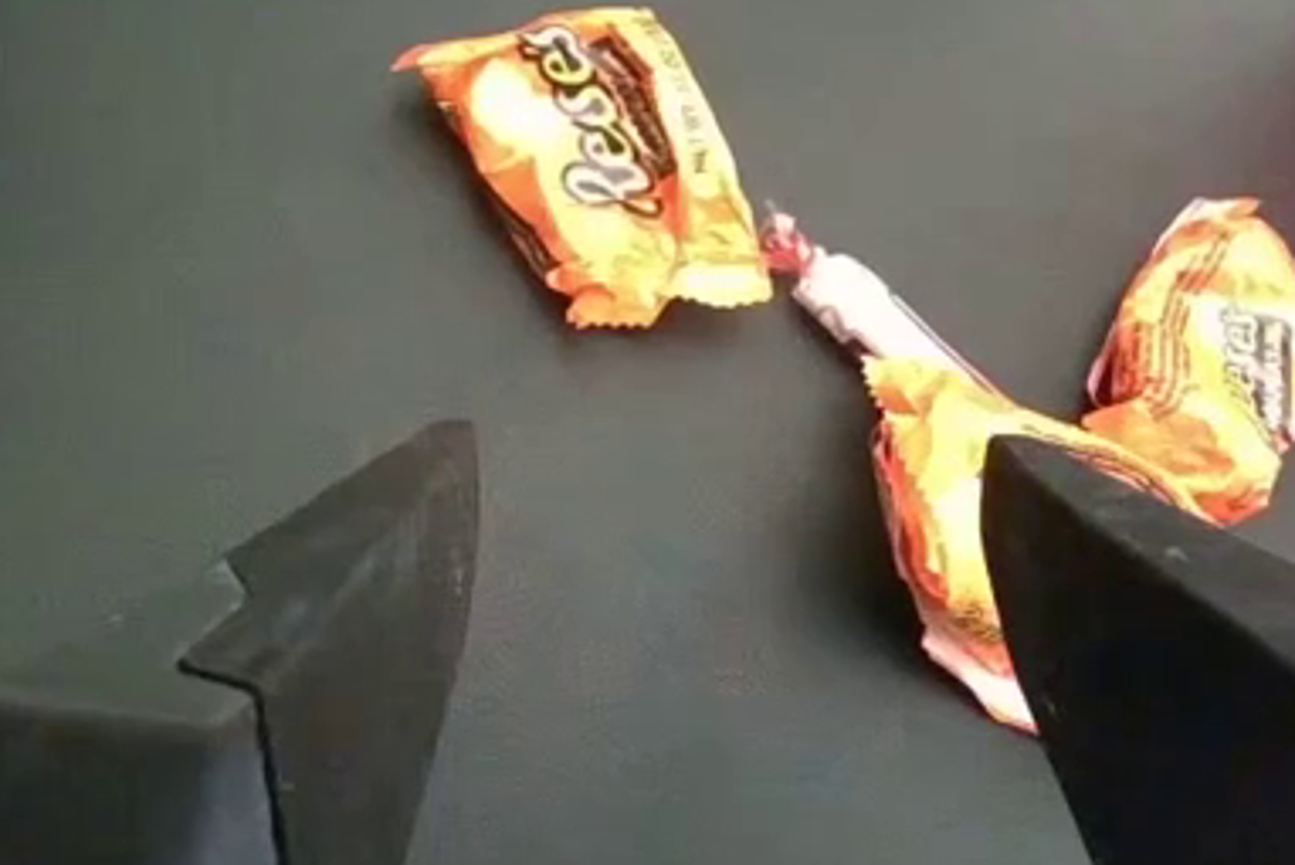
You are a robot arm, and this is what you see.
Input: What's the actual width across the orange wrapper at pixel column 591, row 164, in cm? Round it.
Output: 4
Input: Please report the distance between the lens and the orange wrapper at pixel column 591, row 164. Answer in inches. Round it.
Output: 8
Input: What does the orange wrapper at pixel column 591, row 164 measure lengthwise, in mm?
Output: 62
